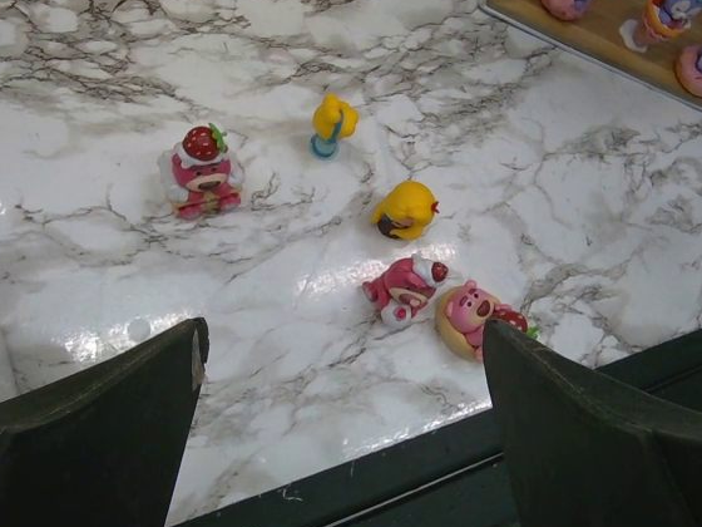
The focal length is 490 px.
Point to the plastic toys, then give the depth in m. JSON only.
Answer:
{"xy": [408, 208], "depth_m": 0.345}

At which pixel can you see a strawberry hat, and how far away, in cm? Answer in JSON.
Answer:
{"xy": [202, 143], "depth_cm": 29.5}

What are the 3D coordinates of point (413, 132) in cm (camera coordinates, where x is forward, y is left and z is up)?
(42.5, -5.4, 11.3)

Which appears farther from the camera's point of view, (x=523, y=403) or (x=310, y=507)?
(x=310, y=507)

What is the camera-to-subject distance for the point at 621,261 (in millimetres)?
455

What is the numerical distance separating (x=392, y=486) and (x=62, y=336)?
0.795 ft

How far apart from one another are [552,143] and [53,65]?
422 mm

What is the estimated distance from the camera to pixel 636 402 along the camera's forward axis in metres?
0.08

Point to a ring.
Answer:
(474, 316)

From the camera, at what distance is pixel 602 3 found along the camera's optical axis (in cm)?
52.1

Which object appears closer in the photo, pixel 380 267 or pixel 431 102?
pixel 380 267

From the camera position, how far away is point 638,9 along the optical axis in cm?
53.8

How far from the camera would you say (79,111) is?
350 mm

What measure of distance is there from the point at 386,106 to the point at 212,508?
0.34 metres

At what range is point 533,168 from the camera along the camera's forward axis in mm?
453

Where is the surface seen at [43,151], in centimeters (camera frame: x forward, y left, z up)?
(33.6, 20.8, 7.6)

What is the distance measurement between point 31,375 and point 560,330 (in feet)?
1.29

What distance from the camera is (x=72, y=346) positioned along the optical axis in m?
0.31

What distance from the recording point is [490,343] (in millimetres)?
141

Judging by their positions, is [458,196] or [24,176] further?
[458,196]
